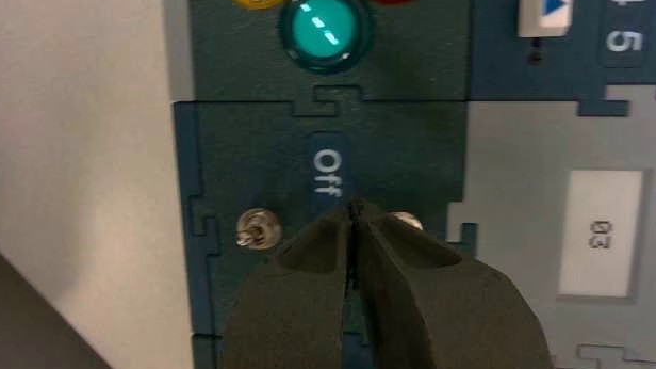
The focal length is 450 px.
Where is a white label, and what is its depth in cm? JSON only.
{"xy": [603, 190], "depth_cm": 16.5}
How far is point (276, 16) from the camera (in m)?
0.168
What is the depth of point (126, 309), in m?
0.295
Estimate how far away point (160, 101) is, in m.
0.264
